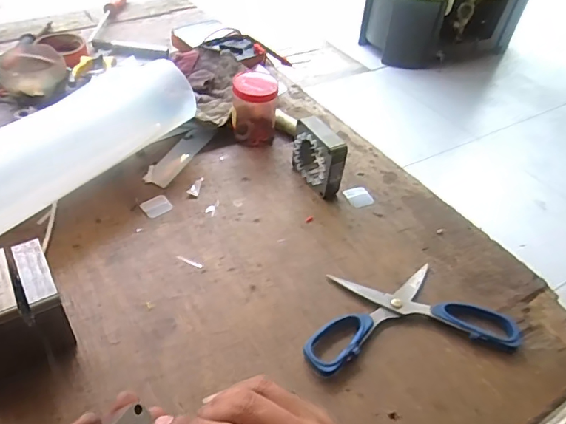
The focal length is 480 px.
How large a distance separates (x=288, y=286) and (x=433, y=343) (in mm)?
144

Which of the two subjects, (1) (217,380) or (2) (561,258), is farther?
(2) (561,258)

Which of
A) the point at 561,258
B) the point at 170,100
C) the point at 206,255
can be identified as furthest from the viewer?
the point at 561,258

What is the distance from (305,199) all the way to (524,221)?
51.68 inches

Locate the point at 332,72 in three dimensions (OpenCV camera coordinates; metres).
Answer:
(0.237, -0.674, 2.334)

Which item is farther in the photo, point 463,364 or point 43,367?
point 463,364

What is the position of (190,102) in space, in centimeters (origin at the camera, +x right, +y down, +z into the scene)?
(-11.8, -14.0, 60.1)

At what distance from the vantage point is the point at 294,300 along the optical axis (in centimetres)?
47.2

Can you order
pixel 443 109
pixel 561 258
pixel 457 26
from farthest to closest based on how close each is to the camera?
pixel 457 26 → pixel 443 109 → pixel 561 258

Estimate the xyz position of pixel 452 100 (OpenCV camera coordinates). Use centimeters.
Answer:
(71.7, -47.7, 209.0)

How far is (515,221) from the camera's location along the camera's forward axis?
1640mm

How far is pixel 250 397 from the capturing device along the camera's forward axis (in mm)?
271

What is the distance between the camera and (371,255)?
0.524m

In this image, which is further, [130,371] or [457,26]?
[457,26]

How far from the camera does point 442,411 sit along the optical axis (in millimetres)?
406

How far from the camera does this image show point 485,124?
1.977 metres

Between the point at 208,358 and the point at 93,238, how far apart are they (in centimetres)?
19.3

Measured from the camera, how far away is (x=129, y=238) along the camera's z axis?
0.510 meters

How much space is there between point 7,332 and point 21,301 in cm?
2.8

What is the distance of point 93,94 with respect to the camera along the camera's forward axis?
0.572 meters

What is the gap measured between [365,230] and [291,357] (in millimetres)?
189

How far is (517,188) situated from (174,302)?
1.575 metres

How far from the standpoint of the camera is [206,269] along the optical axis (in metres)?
0.491
